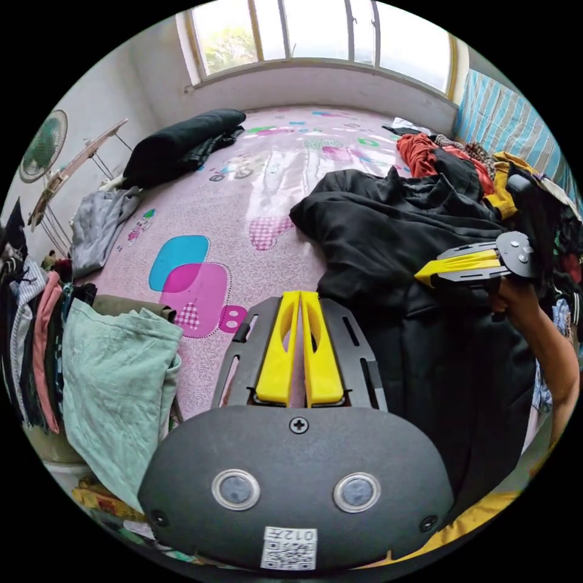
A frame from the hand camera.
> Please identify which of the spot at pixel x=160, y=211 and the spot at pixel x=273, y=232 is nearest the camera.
spot at pixel x=273, y=232
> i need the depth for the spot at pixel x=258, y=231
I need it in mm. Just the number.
303
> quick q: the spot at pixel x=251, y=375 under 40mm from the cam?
No.
